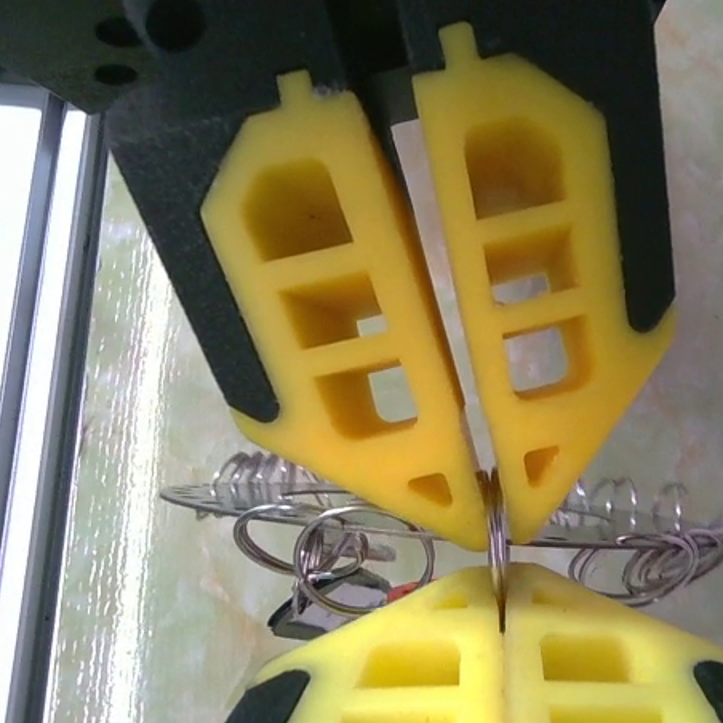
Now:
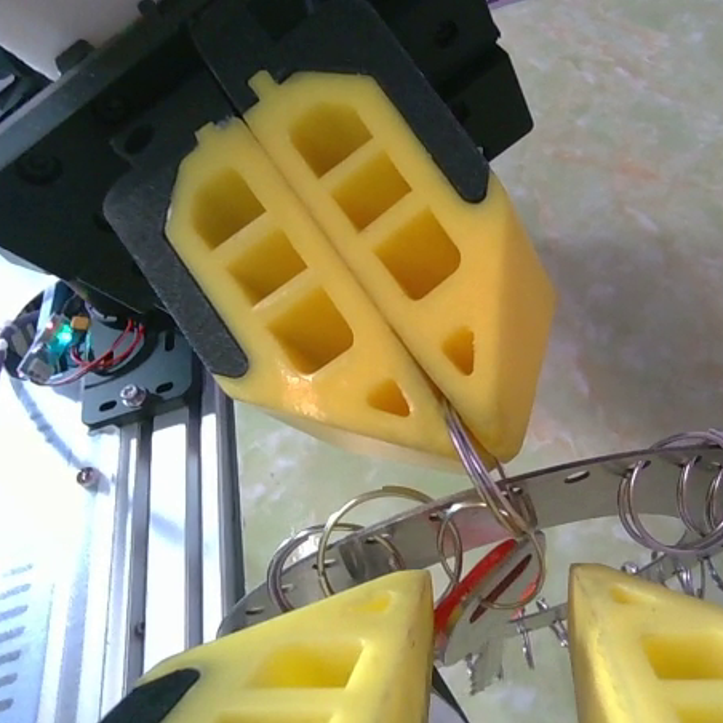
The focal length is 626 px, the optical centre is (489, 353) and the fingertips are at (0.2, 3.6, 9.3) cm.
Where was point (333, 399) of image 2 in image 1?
[371, 473]
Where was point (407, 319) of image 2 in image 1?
[499, 419]
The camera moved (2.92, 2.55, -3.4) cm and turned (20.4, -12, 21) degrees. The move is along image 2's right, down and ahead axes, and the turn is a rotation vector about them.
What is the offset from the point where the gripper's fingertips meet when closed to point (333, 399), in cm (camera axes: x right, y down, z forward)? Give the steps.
In image 1: (371, 473)
Lens distortion: small
With the camera's turn undone = (371, 473) rotated by (-20.4, 12, -21) degrees = (597, 742)
Parallax in y = 742 - 399 = 343 px
Pixels from centre = 742 - 353 = 389 px
Depth = (focal length * move down - pixels from centre * move ahead) / parallax = (626 * 2.55 - 389 * (-3.4)) / 343 = (1596.3 - (-1322.6)) / 343 = 2918.9 / 343 = 8.5 cm
Right of the camera = (x - centre x) * depth / focal length = (333 - 489) * 8.5 / 626 = -2.1 cm
Down from the camera = (y - centre y) * depth / focal length = (399 - 353) * 8.5 / 626 = 0.6 cm
From the fingertips = (right, down, depth) - fingertips = (-2.1, 0.6, 8.5) - (0.2, 3.6, 9.3) = (-2.3, -3.0, -0.8) cm
Between the fingers? no
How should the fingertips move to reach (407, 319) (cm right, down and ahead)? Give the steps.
In image 1: (499, 419)
Lens distortion: small
With the camera's turn undone = (499, 419) rotated by (-20.4, 12, -21) degrees = (711, 630)
Parallax in y = 630 - 319 = 311 px
Pixels from centre = 630 - 353 = 277 px
Depth = (focal length * move down - pixels from centre * move ahead) / parallax = (626 * 2.55 - 277 * (-3.4)) / 311 = (1596.3 - (-941.8)) / 311 = 2538.1 / 311 = 8.2 cm
Right of the camera = (x - centre x) * depth / focal length = (407 - 489) * 8.2 / 626 = -1.1 cm
Down from the camera = (y - centre y) * depth / focal length = (319 - 353) * 8.2 / 626 = -0.4 cm
From the fingertips = (right, down, depth) - fingertips = (-1.1, -0.4, 8.2) - (0.2, 3.6, 9.3) = (-1.3, -4.0, -1.1) cm
Between the fingers? no
